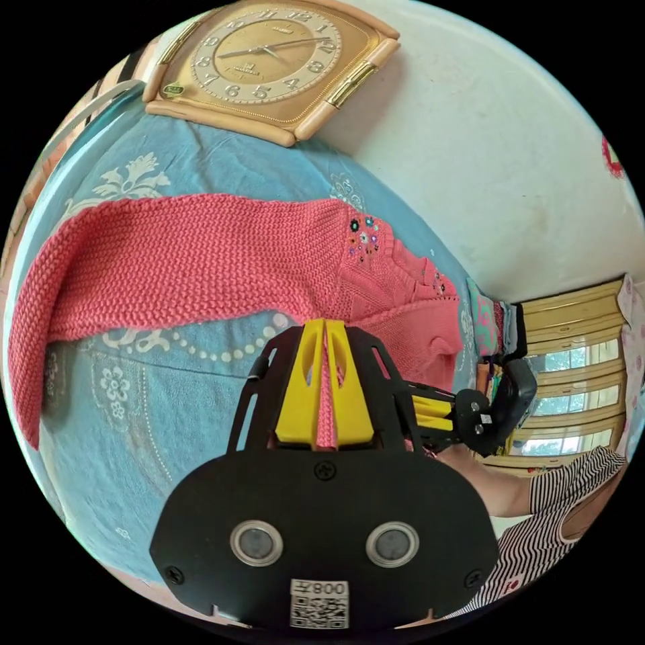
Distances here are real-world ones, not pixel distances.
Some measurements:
Measured point to point, the spot at <426, 200> and the spot at <176, 281> are 69cm apart.
From the viewpoint of this photo, the spot at <185, 271> is 15cm away.
The direct distance between the spot at <272, 412> and the spot at <323, 287> works out to 19cm.
In this image, the depth of the spot at <389, 256> is roughly 36cm.
The z-distance from the camera to the spot at <272, 412> is 7cm.
From where the picture was taken, the spot at <426, 200> is about 48cm away.
Looking through the camera, the spot at <323, 287> is about 23cm away.
